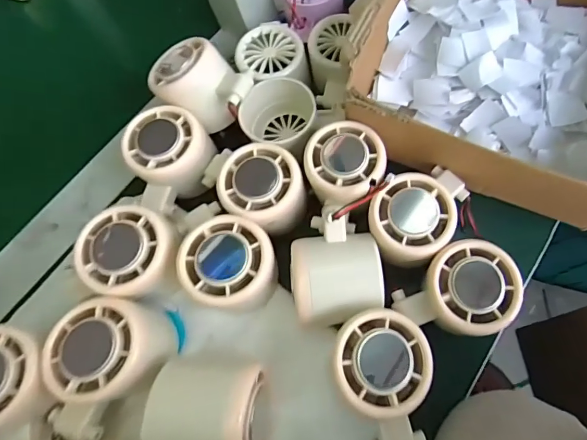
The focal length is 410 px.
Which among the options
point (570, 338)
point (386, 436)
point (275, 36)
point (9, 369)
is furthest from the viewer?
point (570, 338)

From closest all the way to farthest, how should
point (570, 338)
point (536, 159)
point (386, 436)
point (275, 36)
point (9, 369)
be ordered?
1. point (386, 436)
2. point (9, 369)
3. point (536, 159)
4. point (275, 36)
5. point (570, 338)

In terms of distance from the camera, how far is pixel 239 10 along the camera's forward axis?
13.19 inches

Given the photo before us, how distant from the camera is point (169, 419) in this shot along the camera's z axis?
243 mm

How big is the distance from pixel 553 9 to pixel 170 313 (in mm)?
388

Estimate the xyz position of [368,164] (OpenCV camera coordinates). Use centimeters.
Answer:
(5.2, -3.9, 27.6)

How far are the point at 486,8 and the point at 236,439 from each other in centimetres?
34.4

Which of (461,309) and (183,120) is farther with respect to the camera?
(183,120)

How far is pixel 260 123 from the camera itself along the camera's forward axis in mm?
344

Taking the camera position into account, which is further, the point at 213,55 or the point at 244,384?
the point at 213,55

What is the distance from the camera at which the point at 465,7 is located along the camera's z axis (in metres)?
0.302

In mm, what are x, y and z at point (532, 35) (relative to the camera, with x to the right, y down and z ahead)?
(191, -148, 295)

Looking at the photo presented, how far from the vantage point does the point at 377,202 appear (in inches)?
10.48

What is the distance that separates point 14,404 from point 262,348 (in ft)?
0.433

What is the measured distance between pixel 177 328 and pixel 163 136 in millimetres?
134

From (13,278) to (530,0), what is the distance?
1.558 feet

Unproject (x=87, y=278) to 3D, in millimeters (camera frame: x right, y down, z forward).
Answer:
(-120, 33, 272)

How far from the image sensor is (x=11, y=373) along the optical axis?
260 millimetres

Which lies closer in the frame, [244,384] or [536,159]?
[244,384]

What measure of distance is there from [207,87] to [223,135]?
5.2 centimetres

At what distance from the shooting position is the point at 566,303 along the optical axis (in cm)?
85.5

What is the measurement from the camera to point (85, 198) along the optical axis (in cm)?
36.4

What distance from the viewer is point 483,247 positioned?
244 mm
